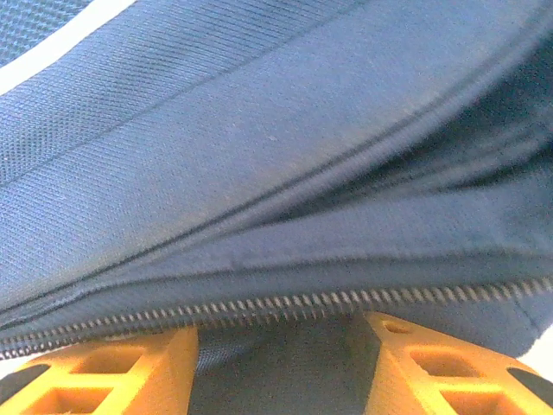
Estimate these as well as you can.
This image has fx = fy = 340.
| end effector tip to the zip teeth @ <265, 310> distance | 30 mm. |
